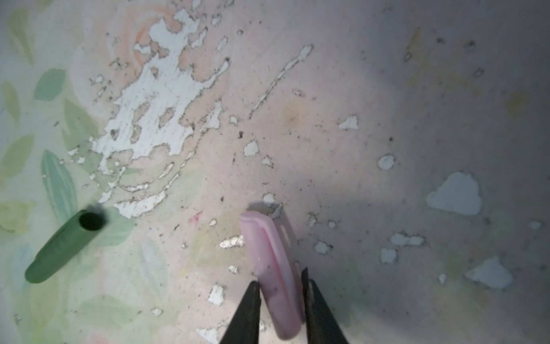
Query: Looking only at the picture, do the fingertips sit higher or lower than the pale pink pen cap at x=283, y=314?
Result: higher
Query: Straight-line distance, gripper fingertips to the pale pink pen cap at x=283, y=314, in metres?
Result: 0.011 m
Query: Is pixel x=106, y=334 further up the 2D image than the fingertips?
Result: no
